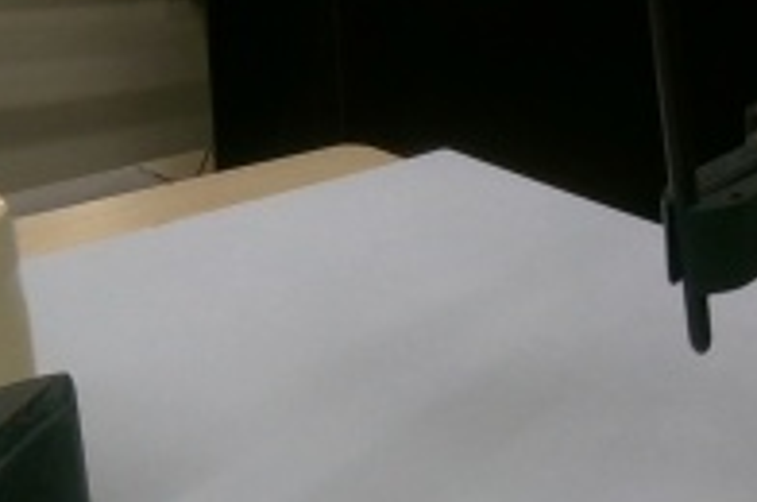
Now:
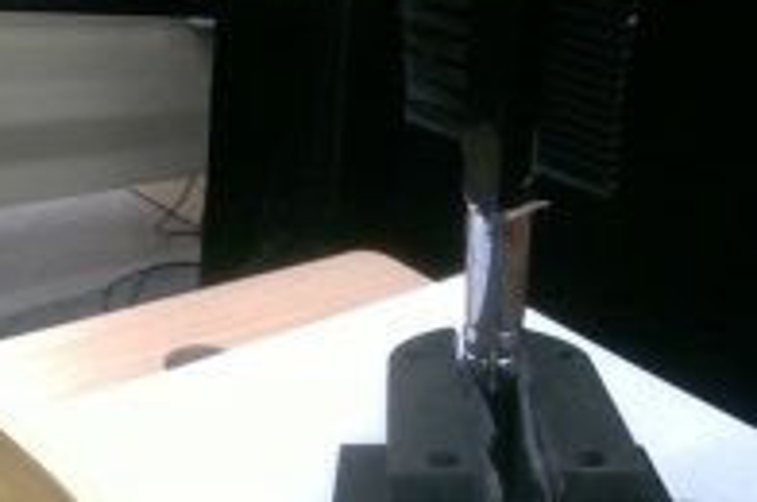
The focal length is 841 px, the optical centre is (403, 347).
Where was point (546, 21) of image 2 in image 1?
moved
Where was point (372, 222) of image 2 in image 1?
hidden
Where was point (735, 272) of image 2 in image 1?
hidden
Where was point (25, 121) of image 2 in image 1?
[34, 101]
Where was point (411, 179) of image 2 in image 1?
[414, 117]
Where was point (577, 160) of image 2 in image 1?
moved
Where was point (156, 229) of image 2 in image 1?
hidden
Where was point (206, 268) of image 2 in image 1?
hidden
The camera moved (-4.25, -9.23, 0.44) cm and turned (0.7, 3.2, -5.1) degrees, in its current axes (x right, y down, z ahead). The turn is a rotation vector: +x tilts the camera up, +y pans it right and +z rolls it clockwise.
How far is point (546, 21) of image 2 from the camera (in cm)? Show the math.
In image 1: it moved, so can't triangulate
Depth by eye ~ 8.1 cm
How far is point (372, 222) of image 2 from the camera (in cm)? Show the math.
In image 1: hidden, so can't triangulate
Depth by eye ~ 158.7 cm
